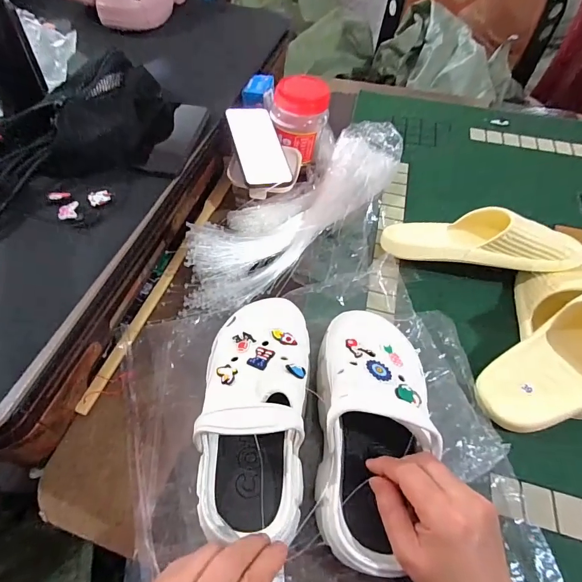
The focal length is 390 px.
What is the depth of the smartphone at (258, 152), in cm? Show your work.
Edges: (244, 107), (271, 185)
True size across the view: about 12.9 cm
Size in pixels = sqrt((271 - 244)^2 + (185 - 107)^2) = 83 px
Distance from the camera = focal length * true size / size in pixels = 390 * 12.9 / 83 = 60.6 cm
